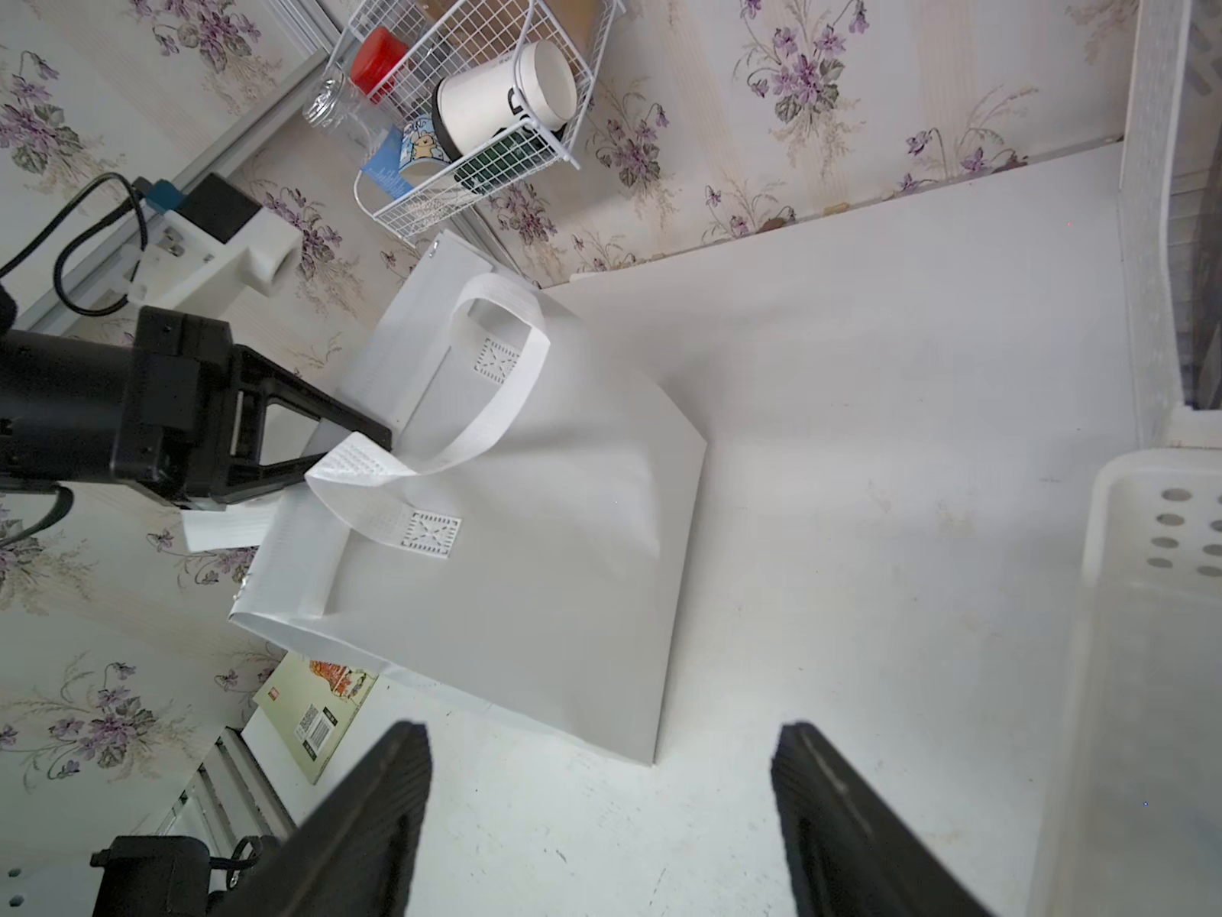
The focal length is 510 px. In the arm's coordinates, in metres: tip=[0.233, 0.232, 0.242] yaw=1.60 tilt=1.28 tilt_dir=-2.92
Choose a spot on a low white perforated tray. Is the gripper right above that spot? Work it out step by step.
Low white perforated tray: at (1123, 556)
Going straight down, the gripper lands at: (874, 891)
Offset right in the image ≈ 0.150 m
Offset up in the image ≈ 0.105 m
Image right, in the arm's axes = (cos(yaw), sin(yaw)) = (cos(1.60), sin(1.60)) = (-0.029, 1.000)
Image up, in the arm's axes = (-sin(yaw), cos(yaw)) = (-1.000, -0.029)
Move = offset right × image right + offset up × image up = 0.150 × (-0.029, 1.000) + 0.105 × (-1.000, -0.029) = (-0.109, 0.147) m
Goal = tip + move = (0.233, 0.232) + (-0.109, 0.147) = (0.124, 0.379) m
Distance to move = √((-0.109)² + 0.147²) = 0.183 m
Lined up (within 0.02 m)? 0.183 ≥ 0.02, so no
